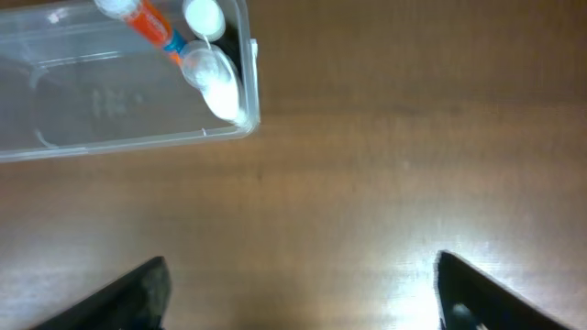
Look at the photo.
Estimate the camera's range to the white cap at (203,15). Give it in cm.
Roughly 24.5 centimeters.
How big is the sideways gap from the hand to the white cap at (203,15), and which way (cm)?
7.4 centimeters to the left.
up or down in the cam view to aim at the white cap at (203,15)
Up.
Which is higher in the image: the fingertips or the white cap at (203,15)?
The white cap at (203,15).
